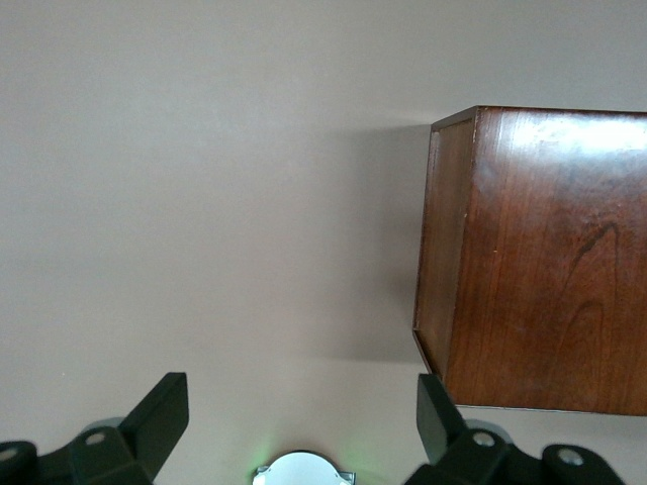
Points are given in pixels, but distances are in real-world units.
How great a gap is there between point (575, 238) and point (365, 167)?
1.023 feet

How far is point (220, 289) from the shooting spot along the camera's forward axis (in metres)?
0.67

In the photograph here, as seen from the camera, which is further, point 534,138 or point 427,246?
point 427,246

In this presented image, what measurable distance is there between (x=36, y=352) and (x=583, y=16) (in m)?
1.05

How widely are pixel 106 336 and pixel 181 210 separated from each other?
276 mm

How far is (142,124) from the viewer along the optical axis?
619 mm

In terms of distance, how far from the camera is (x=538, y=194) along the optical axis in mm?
413

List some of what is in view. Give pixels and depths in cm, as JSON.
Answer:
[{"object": "box", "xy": [545, 253], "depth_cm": 42.6}]

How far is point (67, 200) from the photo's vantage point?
649mm

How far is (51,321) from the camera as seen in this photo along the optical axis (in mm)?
697

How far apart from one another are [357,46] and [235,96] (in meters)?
0.20

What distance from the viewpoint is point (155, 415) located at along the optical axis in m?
0.12

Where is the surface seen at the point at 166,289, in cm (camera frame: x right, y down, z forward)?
(-27.8, 7.4, 67.7)

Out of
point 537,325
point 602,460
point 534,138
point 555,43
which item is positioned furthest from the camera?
point 555,43

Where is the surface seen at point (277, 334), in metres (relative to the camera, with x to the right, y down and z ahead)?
(-0.086, 0.154, 0.687)

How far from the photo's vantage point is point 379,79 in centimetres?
59.2

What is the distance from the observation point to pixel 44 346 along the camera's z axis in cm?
70.7

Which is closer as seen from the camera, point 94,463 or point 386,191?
point 94,463
